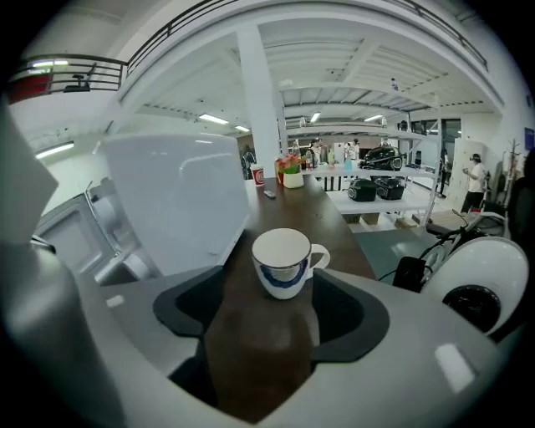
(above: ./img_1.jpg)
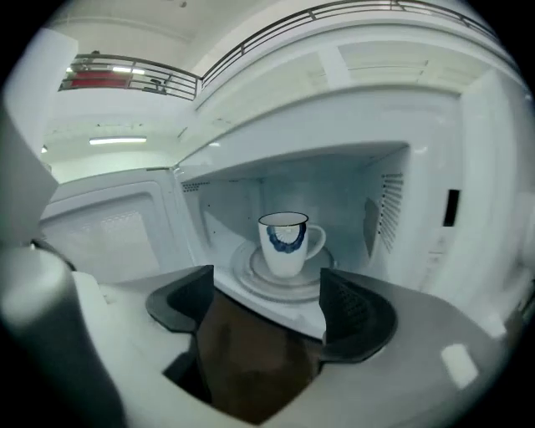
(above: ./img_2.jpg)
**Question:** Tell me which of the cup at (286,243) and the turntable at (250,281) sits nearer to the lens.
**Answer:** The cup is in front.

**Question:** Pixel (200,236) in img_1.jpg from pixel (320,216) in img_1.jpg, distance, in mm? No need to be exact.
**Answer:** That's roughly 324 millimetres.

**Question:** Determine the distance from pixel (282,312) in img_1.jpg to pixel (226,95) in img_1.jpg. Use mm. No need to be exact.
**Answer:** 3599 millimetres or so.

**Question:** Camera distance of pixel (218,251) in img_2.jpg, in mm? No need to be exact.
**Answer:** That's 256 millimetres.

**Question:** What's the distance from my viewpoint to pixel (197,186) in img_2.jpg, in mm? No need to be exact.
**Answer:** I'd say 211 millimetres.

